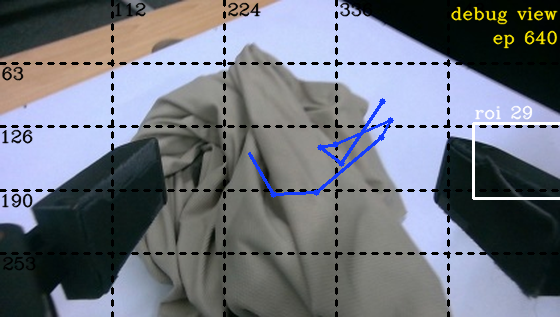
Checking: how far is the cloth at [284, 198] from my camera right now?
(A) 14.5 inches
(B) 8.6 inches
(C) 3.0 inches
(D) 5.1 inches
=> D
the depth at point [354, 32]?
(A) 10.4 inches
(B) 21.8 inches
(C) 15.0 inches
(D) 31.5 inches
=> C
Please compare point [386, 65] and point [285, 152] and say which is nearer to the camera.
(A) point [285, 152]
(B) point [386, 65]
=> A
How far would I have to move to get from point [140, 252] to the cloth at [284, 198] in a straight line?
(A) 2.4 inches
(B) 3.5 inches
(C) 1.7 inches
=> B
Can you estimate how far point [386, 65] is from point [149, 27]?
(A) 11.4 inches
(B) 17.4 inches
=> A
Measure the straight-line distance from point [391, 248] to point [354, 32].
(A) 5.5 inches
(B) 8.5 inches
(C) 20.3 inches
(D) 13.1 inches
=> D
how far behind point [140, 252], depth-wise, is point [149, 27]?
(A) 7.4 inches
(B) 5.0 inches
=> A
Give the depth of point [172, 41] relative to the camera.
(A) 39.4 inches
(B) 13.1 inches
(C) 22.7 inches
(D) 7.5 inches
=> B
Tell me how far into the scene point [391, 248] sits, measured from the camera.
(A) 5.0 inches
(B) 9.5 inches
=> A
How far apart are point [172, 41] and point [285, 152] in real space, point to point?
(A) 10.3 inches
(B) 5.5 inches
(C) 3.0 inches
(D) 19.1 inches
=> A
